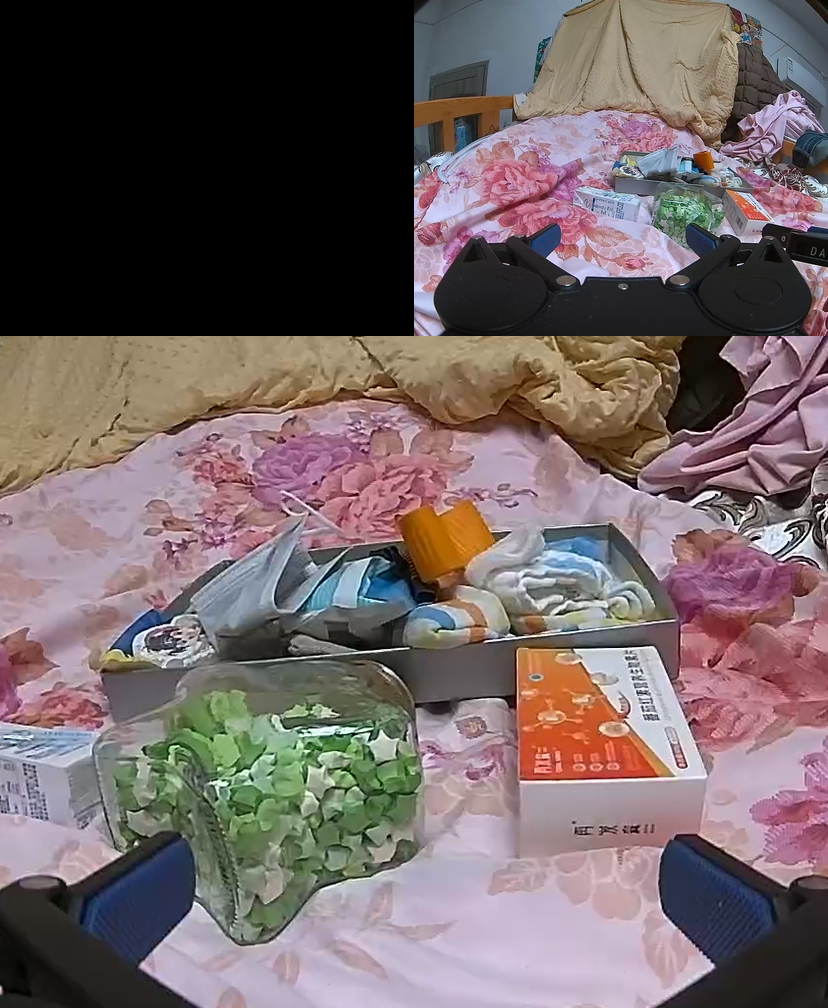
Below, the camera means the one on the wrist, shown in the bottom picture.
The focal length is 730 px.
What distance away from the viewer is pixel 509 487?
0.77 m

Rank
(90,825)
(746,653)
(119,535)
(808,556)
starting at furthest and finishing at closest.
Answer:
(119,535), (808,556), (746,653), (90,825)

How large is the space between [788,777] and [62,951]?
297 mm

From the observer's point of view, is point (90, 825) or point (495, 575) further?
point (495, 575)

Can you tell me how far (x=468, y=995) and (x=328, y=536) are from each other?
0.57 meters

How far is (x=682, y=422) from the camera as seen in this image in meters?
0.85

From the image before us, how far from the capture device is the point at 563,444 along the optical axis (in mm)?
771

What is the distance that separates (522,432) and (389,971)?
27.87 inches

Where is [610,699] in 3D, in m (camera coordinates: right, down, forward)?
(0.090, 0.012, 0.324)

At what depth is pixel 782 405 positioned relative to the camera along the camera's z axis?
1.858 ft

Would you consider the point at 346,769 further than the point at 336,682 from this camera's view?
No

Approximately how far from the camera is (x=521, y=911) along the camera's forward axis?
249mm

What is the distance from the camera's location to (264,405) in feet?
2.82

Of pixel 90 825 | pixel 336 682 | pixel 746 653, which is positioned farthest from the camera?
pixel 746 653

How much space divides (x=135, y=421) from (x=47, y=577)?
14.00 inches

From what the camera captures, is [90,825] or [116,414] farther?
[116,414]

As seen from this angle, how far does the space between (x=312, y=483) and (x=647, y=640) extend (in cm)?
50.6

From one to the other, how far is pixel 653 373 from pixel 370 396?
34.7cm

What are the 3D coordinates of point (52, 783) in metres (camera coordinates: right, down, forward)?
(-0.170, 0.052, 0.311)

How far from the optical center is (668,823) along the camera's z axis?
0.27 metres

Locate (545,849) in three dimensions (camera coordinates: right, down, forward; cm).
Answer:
(5.2, 7.1, 28.1)

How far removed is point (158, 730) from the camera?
321mm

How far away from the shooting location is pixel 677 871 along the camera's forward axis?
0.386 ft
